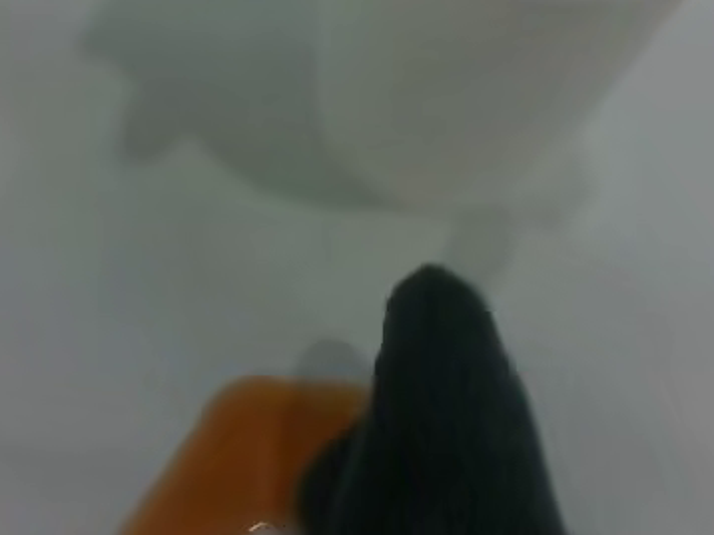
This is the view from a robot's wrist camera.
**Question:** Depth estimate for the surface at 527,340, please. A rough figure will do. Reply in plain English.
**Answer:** The z-distance from the camera to the surface at 527,340 is 24 cm.

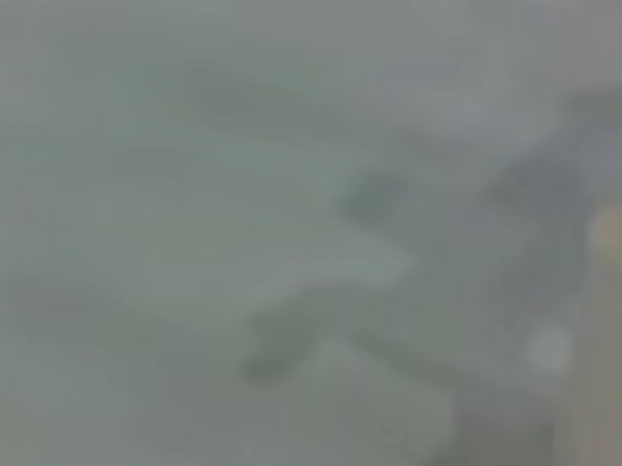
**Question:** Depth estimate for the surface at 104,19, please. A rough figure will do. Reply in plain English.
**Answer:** The z-distance from the camera to the surface at 104,19 is 69 cm.

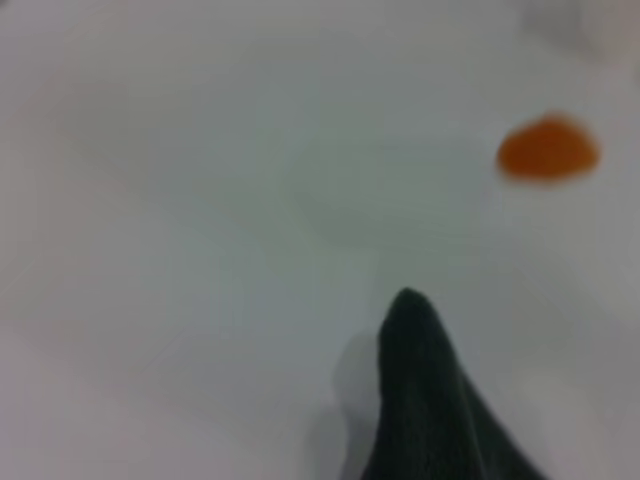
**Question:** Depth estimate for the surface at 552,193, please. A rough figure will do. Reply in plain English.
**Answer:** The z-distance from the camera to the surface at 552,193 is 30 cm.

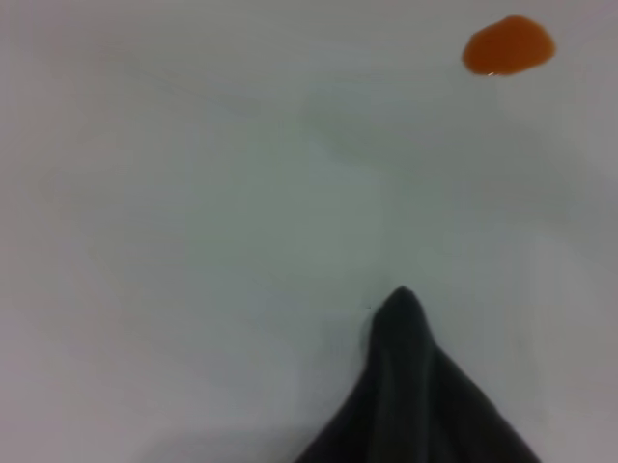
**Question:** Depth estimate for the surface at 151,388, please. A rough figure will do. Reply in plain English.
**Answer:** The z-distance from the camera to the surface at 151,388 is 27 cm.

